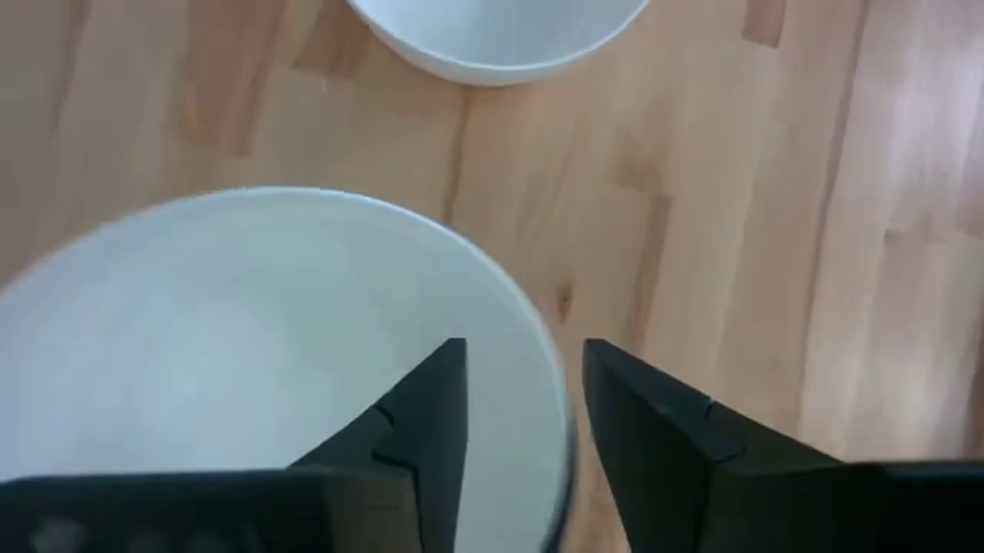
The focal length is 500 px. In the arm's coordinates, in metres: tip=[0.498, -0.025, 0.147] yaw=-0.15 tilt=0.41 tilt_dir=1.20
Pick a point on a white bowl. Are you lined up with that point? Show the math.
White bowl: pixel (489, 43)
Spot straight below the gripper: (482, 322)
Gap right in the image ≈ 0.003 m
Gap up in the image ≈ 0.144 m
Image right, in the arm's axes = (cos(yaw), sin(yaw)) = (cos(-0.15), sin(-0.15)) = (0.989, -0.149)
Image up, in the arm's axes = (-sin(yaw), cos(yaw)) = (0.149, 0.989)
Move = gap right · image right + gap up · image up = 0.003 · (0.989, -0.149) + 0.144 · (0.149, 0.989) = (0.024, 0.142) m
Target = tip + move = (0.498, -0.025) + (0.024, 0.142) = (0.522, 0.117) m
Distance to move = √(0.024² + 0.142²) = 0.144 m
Lined up (within 0.02 m)? 0.144 ≥ 0.02, so no
